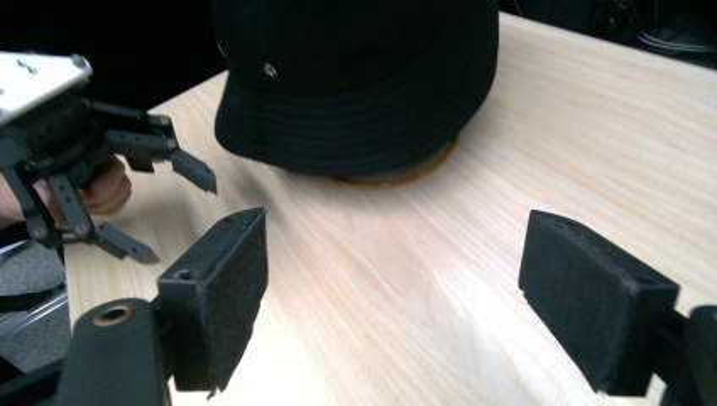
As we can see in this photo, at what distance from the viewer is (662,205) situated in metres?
0.27

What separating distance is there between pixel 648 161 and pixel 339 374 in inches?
11.62

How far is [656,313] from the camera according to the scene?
6.3cm

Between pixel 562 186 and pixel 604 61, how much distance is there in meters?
0.19

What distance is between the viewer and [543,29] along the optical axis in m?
0.45

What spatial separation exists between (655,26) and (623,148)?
152.5 centimetres

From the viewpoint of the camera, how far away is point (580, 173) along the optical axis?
304 millimetres

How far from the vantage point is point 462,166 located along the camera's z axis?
33.8cm

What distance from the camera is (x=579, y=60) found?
0.40 metres

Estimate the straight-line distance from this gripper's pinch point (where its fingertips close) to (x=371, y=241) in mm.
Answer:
196

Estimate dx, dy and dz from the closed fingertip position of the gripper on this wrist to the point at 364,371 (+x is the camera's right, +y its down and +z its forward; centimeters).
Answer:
(-0.5, 10.5, 12.9)

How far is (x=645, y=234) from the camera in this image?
0.850 feet

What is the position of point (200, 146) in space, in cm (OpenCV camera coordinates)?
(-19.3, -6.9, 45.0)

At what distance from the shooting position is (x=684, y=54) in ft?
4.35

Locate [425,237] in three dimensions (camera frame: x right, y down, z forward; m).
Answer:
(0.054, 0.028, 0.297)

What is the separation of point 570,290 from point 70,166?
314mm

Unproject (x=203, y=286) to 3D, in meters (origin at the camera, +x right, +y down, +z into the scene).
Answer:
(-0.027, 0.014, 0.063)

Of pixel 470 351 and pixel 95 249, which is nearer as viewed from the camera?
pixel 470 351

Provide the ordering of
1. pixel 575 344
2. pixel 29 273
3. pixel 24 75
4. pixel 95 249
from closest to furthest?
pixel 575 344 < pixel 24 75 < pixel 95 249 < pixel 29 273

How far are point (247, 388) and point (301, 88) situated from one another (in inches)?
8.33

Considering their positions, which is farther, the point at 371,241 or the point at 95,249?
the point at 95,249

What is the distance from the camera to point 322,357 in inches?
9.98

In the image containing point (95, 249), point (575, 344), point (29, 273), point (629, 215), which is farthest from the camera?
point (29, 273)

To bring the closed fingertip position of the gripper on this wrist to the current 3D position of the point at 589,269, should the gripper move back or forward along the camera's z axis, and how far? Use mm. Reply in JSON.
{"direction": "back", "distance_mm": 40}

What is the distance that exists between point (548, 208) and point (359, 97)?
17.2 cm

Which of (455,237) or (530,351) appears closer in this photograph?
(530,351)

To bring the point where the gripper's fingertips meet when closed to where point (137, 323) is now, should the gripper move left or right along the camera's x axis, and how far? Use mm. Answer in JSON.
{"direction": "left", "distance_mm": 44}
